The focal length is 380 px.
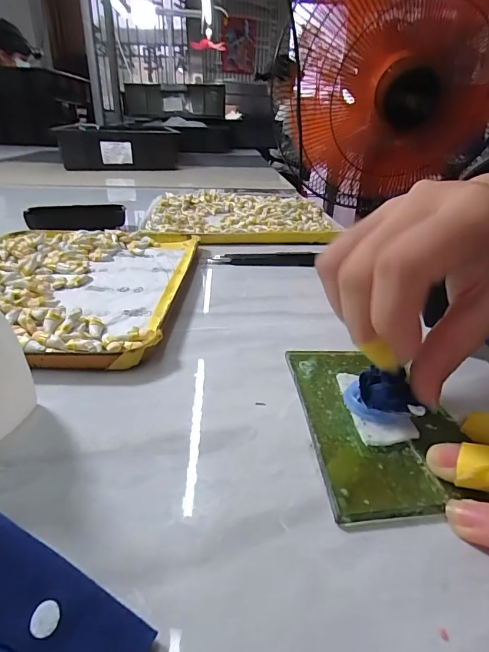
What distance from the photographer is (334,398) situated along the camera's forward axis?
0.602 ft

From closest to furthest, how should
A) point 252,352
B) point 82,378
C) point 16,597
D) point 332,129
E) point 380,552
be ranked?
point 16,597, point 380,552, point 82,378, point 252,352, point 332,129

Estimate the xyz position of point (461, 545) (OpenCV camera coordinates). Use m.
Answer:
(0.071, 0.072, 0.125)

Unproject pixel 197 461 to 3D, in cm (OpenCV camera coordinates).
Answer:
(-1.9, 5.4, 15.4)

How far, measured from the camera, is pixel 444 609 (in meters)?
0.108

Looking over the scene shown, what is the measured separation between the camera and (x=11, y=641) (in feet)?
0.315

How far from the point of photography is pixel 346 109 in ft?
2.351

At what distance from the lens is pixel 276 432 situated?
0.169m

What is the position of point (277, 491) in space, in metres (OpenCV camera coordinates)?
(0.012, 0.062, 0.143)

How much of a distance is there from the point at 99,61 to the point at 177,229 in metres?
1.313

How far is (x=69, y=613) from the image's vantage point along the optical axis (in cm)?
10.0

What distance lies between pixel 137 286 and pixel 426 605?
0.266 metres

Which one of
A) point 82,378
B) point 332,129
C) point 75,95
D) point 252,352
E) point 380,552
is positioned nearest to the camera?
point 380,552

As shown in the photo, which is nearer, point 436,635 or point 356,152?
point 436,635

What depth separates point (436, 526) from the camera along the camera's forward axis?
13.1 centimetres

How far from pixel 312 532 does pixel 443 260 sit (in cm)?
9.9

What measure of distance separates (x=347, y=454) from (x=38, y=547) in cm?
11.0

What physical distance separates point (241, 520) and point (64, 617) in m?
0.057

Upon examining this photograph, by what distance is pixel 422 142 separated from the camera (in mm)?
766

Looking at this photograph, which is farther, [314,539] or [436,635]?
[314,539]

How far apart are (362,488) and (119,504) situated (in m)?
0.088

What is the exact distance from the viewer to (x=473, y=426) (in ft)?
0.537
